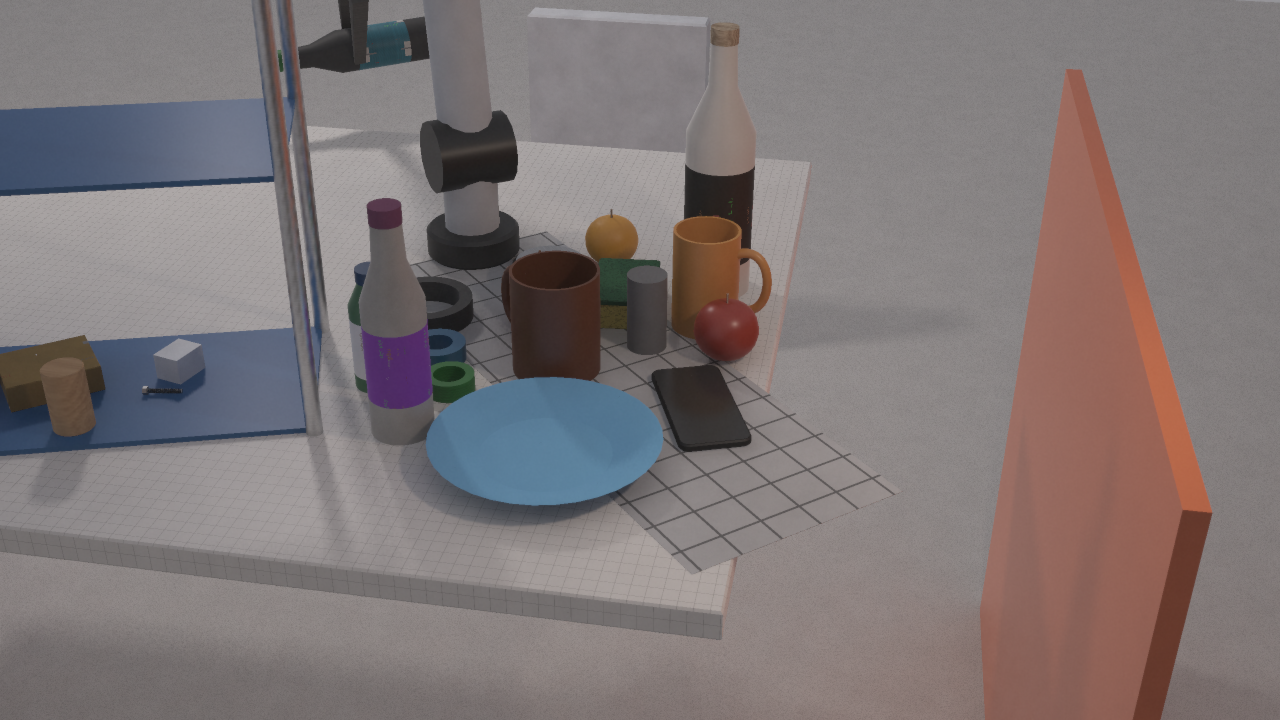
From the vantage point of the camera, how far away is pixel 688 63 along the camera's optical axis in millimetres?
2697

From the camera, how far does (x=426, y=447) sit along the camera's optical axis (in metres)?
1.29

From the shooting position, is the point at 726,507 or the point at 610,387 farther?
the point at 610,387

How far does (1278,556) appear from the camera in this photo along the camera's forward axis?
242.2cm

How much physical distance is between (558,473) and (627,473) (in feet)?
0.21

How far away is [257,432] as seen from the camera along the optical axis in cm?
134.2

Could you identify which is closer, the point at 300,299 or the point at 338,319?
the point at 300,299

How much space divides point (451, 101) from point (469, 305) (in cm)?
23.8

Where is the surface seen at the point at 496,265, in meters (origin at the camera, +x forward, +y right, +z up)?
(1.664, -0.168, 0.110)

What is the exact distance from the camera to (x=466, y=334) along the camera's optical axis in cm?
152.2

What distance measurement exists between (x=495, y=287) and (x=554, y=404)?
284 mm

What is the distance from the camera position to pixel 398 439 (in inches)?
52.32

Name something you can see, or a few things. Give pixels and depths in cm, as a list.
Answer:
- mug (709, 268): 147.3 cm
- cylinder (68, 396): 131.1 cm

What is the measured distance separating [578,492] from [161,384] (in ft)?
1.52

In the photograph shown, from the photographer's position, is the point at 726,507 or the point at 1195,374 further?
the point at 1195,374

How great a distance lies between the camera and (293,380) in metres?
1.42

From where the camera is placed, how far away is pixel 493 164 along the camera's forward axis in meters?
1.61

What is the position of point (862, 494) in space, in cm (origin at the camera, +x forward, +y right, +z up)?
(126.7, 19.8, -12.0)
